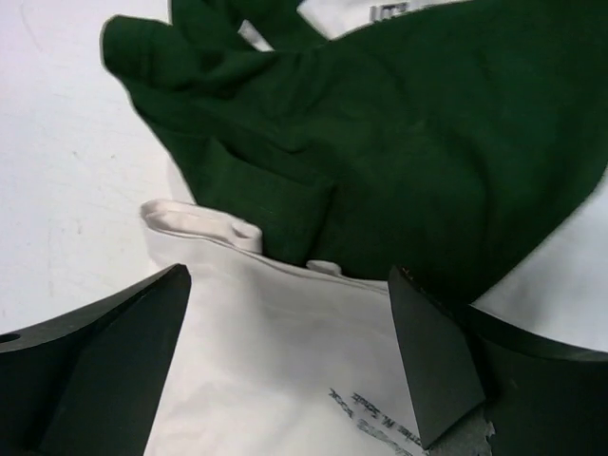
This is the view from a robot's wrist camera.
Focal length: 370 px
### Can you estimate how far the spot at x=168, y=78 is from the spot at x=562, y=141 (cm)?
Somewhere around 21.6 centimetres.

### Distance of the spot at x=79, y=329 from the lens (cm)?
Estimated at 8.2 centimetres.

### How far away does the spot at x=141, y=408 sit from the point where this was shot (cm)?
It's roughly 10.7 centimetres from the lens.

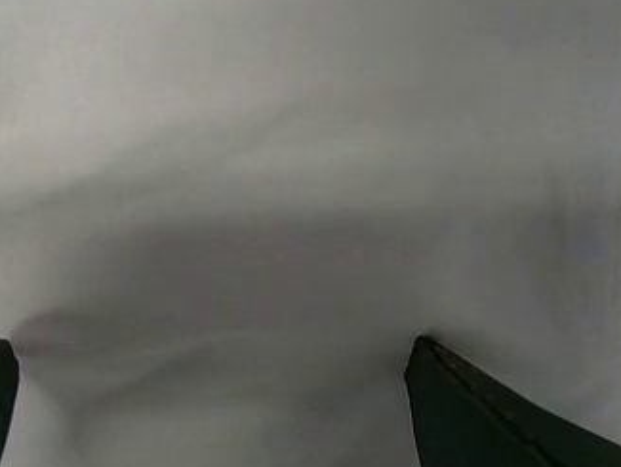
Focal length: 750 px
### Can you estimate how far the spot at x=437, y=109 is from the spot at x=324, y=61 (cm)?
Somewhere around 2.1 centimetres.

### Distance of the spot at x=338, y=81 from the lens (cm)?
Estimated at 13.0 centimetres.

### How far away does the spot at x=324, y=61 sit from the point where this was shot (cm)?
It's roughly 12.9 centimetres from the lens.

